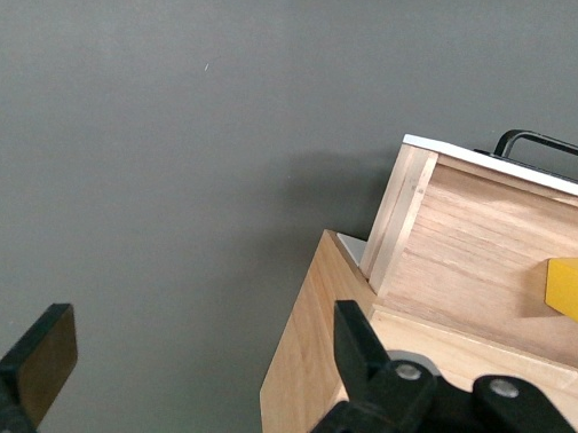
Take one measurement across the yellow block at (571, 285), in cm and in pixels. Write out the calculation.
Actual size ≈ 5.7 cm
Endpoints: (571, 258), (571, 316)
Size in pixels = 316 − 258 = 58 px
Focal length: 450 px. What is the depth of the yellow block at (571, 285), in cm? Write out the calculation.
Depth = focal length × actual size ÷ size in pixels = 450 × 5.7 ÷ 58 = 44.2 cm
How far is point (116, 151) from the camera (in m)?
0.555
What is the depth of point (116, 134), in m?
0.551
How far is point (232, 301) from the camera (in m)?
0.596
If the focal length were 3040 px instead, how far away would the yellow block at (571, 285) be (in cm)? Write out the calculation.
Depth = focal length × actual size ÷ size in pixels = 3040 × 5.7 ÷ 58 = 298.8 cm
